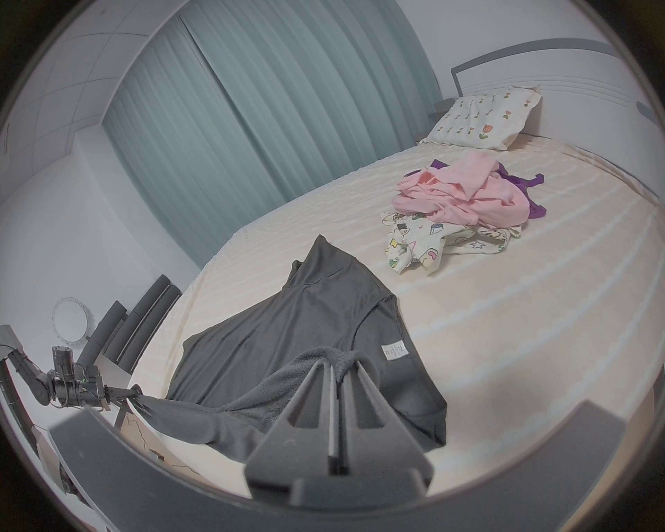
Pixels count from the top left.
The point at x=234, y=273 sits sixty-nine centimetres from the camera.
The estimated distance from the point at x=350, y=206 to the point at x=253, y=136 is one hundred thirty centimetres.
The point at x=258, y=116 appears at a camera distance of one hundred fourteen centimetres.
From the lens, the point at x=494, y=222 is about twenty-three centimetres away.
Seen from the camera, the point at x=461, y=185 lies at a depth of twenty-four centimetres.
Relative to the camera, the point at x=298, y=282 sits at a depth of forty-one centimetres.
